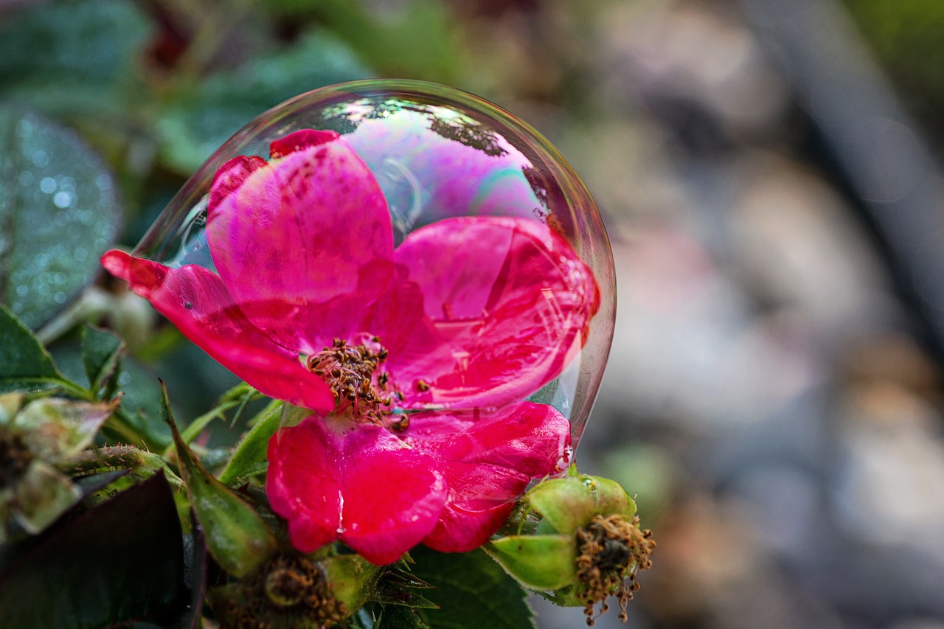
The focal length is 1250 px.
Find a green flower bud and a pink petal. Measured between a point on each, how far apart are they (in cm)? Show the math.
Green flower bud: pixel (579, 543), depth ≈ 13.0 cm
Pink petal: pixel (221, 328), depth ≈ 13.7 cm
Offset across the image ≈ 4.5 cm
Depth offset = 13.7 − 13.0 = 0.7 cm
Distance = √(offset across the image² + depth offset²) = √(4.5² + 0.7²) = 4.6 cm
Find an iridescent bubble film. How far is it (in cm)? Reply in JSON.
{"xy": [431, 186], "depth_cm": 15.5}
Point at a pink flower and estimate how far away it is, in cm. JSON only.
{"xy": [381, 346], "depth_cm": 15.8}
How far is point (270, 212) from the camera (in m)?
0.14
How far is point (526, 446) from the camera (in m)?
0.14
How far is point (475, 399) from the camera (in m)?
0.15
